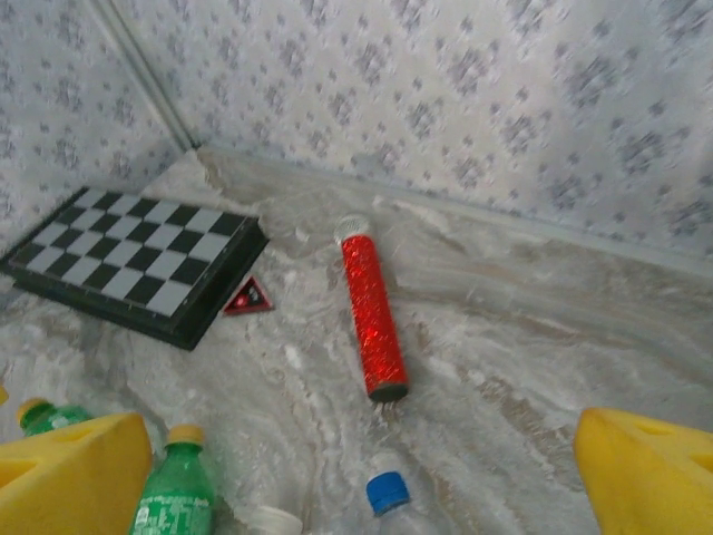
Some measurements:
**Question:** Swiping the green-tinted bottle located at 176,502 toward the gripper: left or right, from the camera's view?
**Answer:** Right.

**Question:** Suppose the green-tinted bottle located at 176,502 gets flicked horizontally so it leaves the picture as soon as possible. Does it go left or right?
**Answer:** Left.

